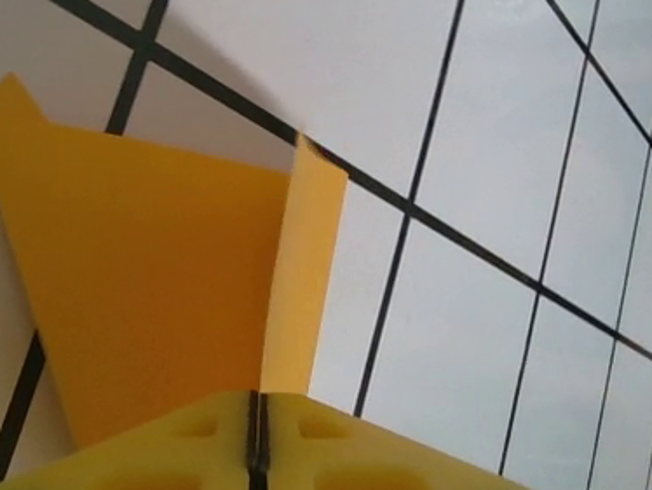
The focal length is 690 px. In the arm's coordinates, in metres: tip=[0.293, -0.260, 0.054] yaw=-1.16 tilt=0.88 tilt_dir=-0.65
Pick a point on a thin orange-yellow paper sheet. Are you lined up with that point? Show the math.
Thin orange-yellow paper sheet: at (154, 260)
Where the gripper would land if lowered straight down: (85, 353)
Offset right in the image ~ 0.015 m
Offset up in the image ~ 0.015 m
Image right, in the arm's axes = (cos(yaw), sin(yaw)) = (cos(-1.16), sin(-1.16)) = (0.399, -0.917)
Image up, in the arm's axes = (-sin(yaw), cos(yaw)) = (0.917, 0.399)
Move = offset right * image right + offset up * image up = 0.015 * (0.399, -0.917) + 0.015 * (0.917, 0.399) = (0.020, -0.008) m
Target = tip + move = (0.293, -0.260) + (0.020, -0.008) = (0.313, -0.268) m
Distance to move = sqrt(0.020**2 + (-0.008)**2) = 0.022 m
Lined up (within 0.02 m)? 0.022 >= 0.02, so no
